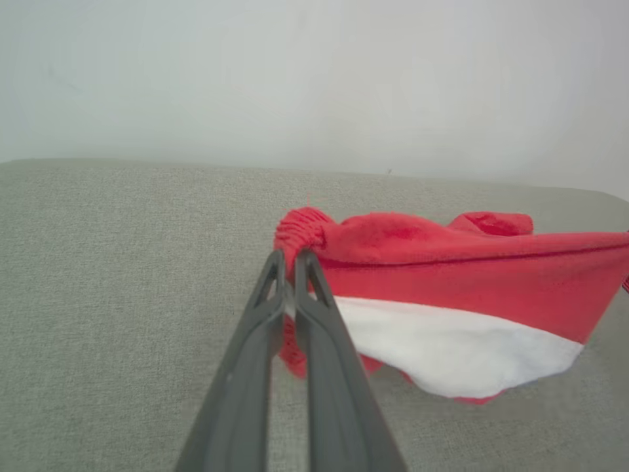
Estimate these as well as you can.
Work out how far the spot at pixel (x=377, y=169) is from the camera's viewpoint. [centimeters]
63.3 centimeters
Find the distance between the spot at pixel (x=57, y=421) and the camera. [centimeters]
16.5 centimeters
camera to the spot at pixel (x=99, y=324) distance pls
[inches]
8.0 inches
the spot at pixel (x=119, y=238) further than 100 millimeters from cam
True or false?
true
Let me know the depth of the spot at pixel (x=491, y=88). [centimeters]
56.3 centimeters
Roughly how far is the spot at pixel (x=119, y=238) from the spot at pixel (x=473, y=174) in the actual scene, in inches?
27.0 inches
